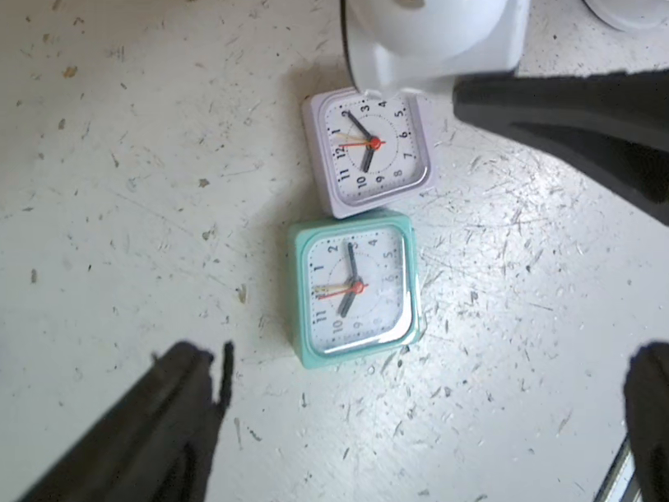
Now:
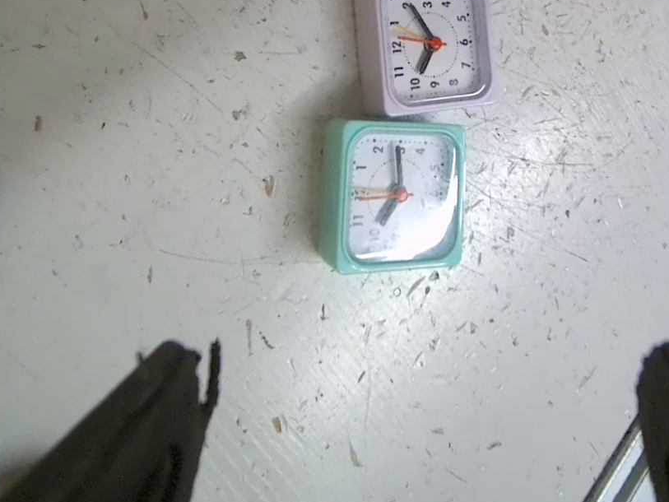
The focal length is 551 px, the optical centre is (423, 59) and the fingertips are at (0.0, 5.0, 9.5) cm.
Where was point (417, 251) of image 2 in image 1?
[378, 335]
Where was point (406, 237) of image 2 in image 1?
[368, 324]
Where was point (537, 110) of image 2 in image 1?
[488, 177]
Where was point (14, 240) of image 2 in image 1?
[23, 382]
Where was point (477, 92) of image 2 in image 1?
[420, 179]
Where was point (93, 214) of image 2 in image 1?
[88, 347]
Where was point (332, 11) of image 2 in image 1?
[283, 125]
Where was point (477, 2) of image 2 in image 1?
[410, 96]
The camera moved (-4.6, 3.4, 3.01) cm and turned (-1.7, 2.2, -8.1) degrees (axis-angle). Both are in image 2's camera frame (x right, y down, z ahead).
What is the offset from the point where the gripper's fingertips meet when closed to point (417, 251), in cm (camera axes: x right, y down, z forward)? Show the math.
Match in image 1: (378, 335)
Lens distortion: small
Corrected for the turn = (378, 335) rotated by (1.7, -2.2, 8.1) degrees = (320, 306)
Disparity in x = 320 - 417 = -97 px
Pixels from centre = 320 - 423 = -103 px
Depth = (focal length * move right - pixels from centre * move ahead) / disparity = (551 * (-4.6) - (-103) * 3.01) / (-97) = (-2534.6 - (-310.03)) / (-97) = -2224.57 / (-97) = 22.9 cm
Right of the camera: about -0.3 cm
Down from the camera: about 7.5 cm
From the fingertips = (right, down, depth) - fingertips = (-0.3, 7.5, 22.9) - (0.0, 5.0, 9.5) = (-0.3, 2.5, 13.4) cm
Between the fingers? no
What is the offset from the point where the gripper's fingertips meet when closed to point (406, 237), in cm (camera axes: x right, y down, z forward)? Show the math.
Match in image 1: (368, 324)
Lens distortion: small
Corrected for the turn = (368, 324) rotated by (1.7, -2.2, 8.1) degrees = (312, 294)
Disparity in x = 312 - 406 = -94 px
Pixels from centre = 312 - 423 = -111 px
Depth = (focal length * move right - pixels from centre * move ahead) / disparity = (551 * (-4.6) - (-111) * 3.01) / (-94) = (-2534.6 - (-334.11)) / (-94) = -2200.49 / (-94) = 23.4 cm
Right of the camera: about -0.7 cm
Down from the camera: about 7.1 cm
From the fingertips = (right, down, depth) - fingertips = (-0.7, 7.1, 23.4) - (0.0, 5.0, 9.5) = (-0.7, 2.1, 13.9) cm
Between the fingers? no
